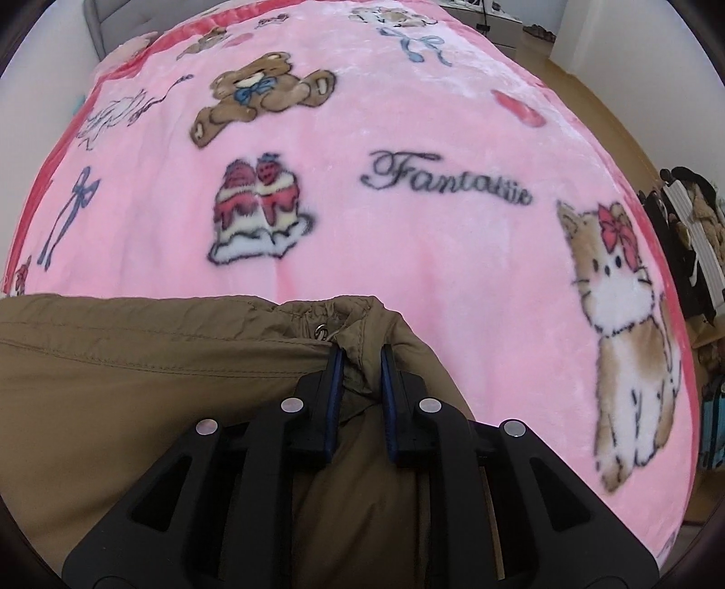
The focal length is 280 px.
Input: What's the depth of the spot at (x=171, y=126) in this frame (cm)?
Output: 26.6 centimetres.
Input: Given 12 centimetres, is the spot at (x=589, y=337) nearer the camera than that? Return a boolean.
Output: False
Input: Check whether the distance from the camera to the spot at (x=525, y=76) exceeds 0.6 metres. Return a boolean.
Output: False
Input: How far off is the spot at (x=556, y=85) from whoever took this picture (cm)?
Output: 35.7 centimetres.
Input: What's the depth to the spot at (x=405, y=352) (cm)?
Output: 11.8 centimetres.
